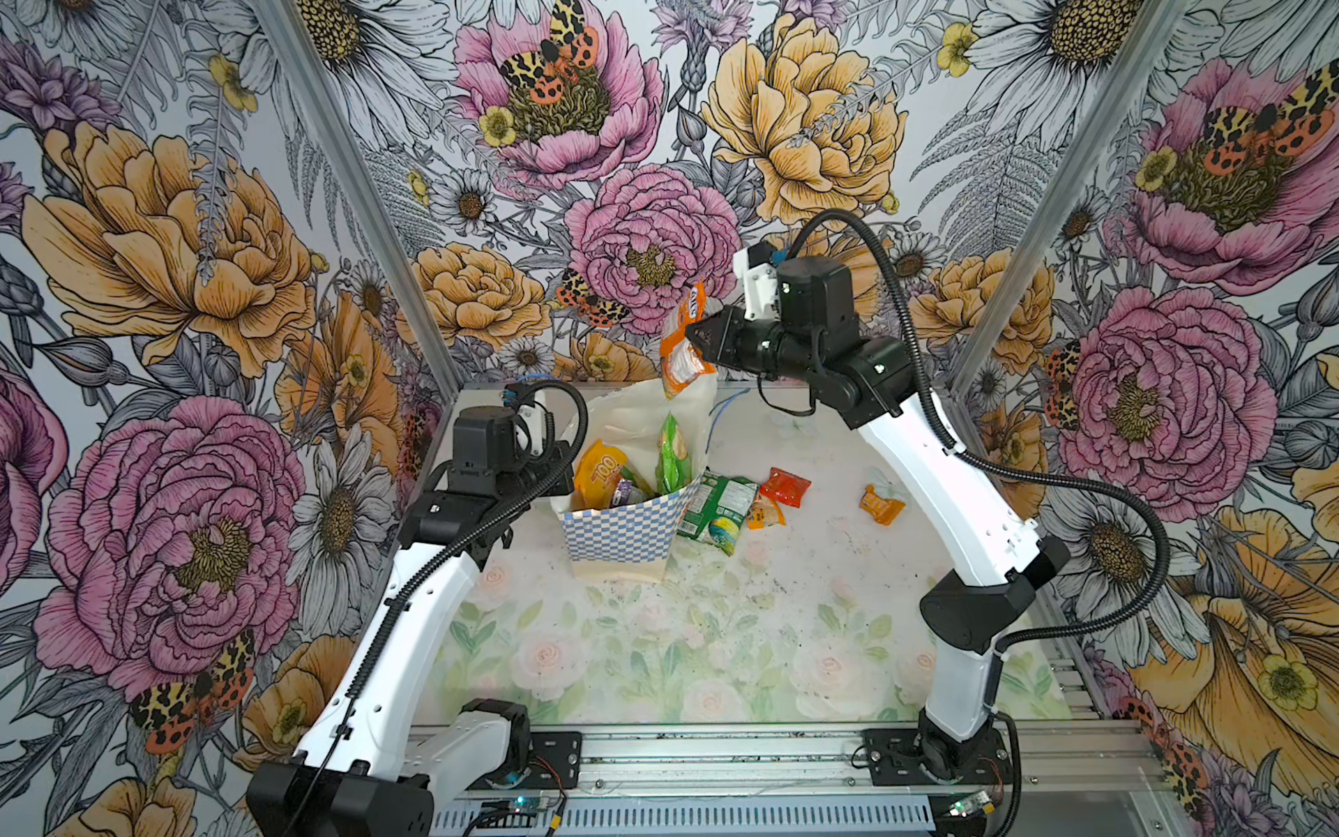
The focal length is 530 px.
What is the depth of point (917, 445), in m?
0.47
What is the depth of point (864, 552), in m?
0.97
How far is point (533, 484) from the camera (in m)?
0.63
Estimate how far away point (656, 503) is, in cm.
71.7
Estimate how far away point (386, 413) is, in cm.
98.6
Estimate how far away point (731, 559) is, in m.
0.95
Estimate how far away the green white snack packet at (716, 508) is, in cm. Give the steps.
Actual span ≈ 13.4 cm
Edges: (702, 540), (730, 475)
Span in the image = √((730 − 702)² + (540 − 475)²) = 71 px
Distance = focal length × actual span / span in the image = 530 × 13.4 / 71 = 100.0 cm
